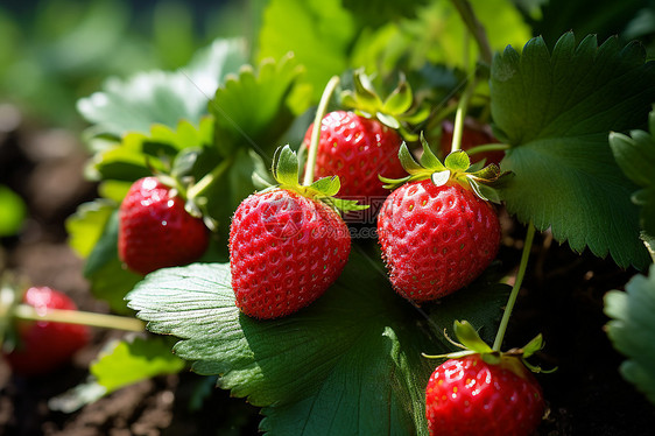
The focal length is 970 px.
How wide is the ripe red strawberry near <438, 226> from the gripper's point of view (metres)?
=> 0.030 m
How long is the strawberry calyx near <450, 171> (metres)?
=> 0.031 m
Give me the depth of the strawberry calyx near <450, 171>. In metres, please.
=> 0.239 m
